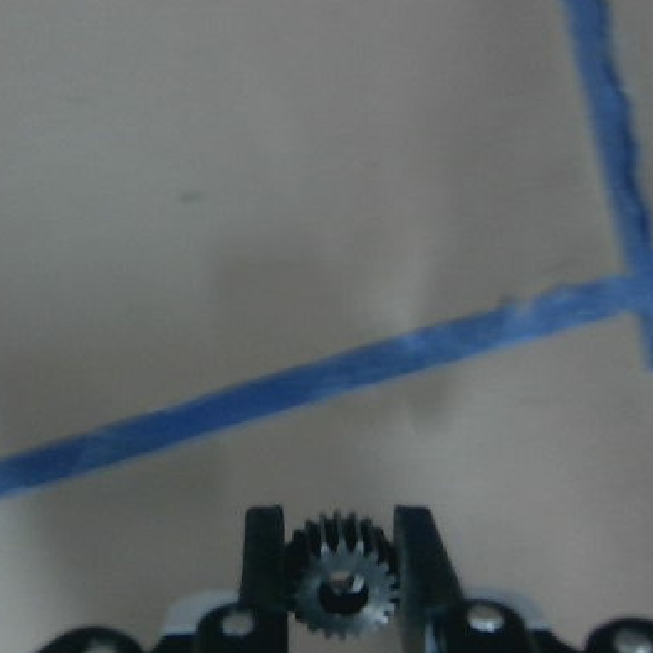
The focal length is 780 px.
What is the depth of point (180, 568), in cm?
20.1
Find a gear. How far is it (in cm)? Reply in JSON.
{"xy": [338, 554], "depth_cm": 13.7}
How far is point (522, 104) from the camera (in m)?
0.170
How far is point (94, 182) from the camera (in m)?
0.175
